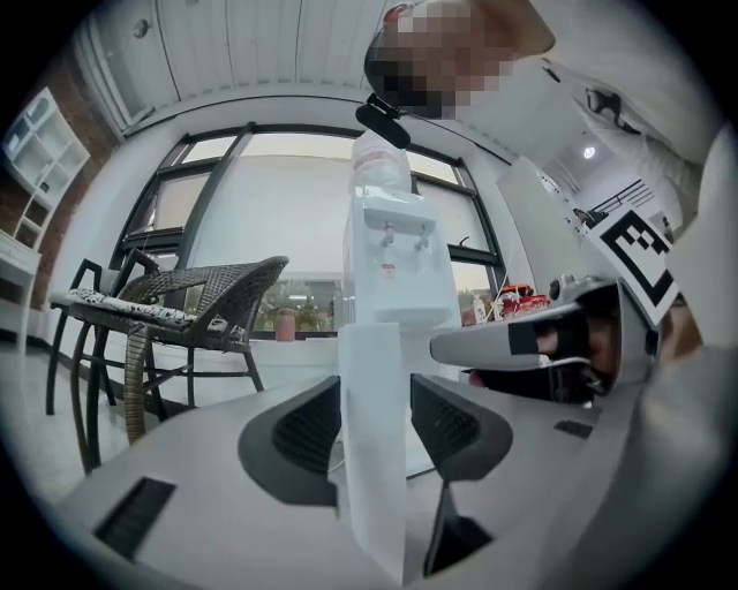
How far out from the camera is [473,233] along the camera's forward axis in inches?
60.04

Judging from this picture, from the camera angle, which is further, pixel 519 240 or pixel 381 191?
pixel 519 240

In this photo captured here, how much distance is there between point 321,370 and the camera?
63.4 cm

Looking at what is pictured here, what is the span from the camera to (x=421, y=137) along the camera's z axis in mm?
1626

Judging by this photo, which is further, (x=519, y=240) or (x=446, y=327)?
(x=519, y=240)

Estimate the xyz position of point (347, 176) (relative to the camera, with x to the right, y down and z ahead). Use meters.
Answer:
(-0.220, -1.024, 1.342)

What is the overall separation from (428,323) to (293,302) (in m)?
0.855

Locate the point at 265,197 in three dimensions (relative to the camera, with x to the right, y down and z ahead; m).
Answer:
(-0.824, -0.741, 1.112)

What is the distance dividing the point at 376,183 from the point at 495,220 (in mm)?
1563

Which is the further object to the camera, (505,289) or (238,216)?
(505,289)

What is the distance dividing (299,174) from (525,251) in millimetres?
2054

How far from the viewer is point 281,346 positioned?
617 millimetres

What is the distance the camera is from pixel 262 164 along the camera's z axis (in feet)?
3.891

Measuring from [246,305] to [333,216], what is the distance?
1105 millimetres

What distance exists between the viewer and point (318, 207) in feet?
3.916

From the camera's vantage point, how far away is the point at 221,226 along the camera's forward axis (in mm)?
970

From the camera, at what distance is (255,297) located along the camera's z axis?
0.300 meters
